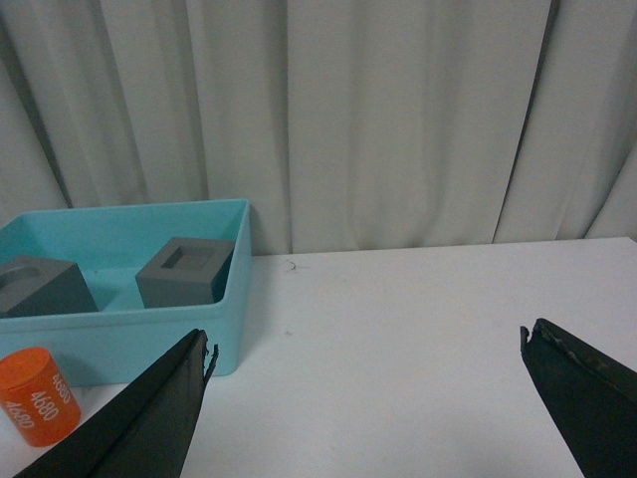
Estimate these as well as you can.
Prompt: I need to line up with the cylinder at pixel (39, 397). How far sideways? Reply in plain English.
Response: To be in line with the cylinder at pixel (39, 397), the fingertips should slide 248 mm left.

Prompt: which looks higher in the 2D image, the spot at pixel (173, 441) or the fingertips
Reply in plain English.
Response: The fingertips are higher in the 2D image.

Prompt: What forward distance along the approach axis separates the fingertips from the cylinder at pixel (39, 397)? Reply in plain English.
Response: Depth-wise, along the approach, the cylinder at pixel (39, 397) lies in front of the fingers by 148 mm.

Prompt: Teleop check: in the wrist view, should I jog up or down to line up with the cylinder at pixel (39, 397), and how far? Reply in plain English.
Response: In the tool frame, the up-or-down offset from the tool line to the cylinder at pixel (39, 397) is 213 mm down.

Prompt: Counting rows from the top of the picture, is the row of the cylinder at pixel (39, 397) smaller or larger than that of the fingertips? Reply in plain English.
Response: The row number is larger for the cylinder at pixel (39, 397).

